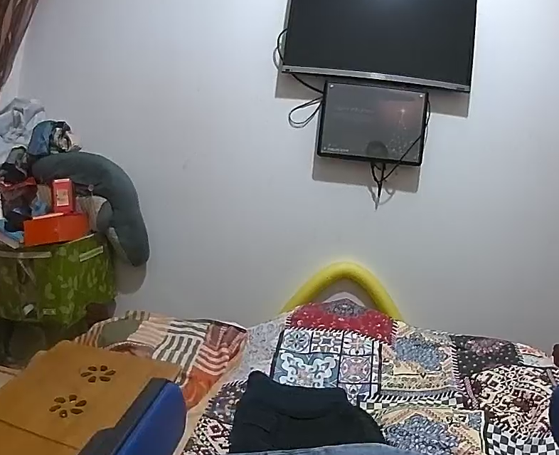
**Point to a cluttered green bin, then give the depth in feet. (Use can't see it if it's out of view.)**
(38, 270), 5 ft

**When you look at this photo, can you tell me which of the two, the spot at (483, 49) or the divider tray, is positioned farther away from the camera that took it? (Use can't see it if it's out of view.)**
can't see it

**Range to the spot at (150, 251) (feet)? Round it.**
Estimated at 6 ft.

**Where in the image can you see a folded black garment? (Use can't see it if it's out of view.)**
(301, 419)

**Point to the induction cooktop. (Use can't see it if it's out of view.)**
can't see it

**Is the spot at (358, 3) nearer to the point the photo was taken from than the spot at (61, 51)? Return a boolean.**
true

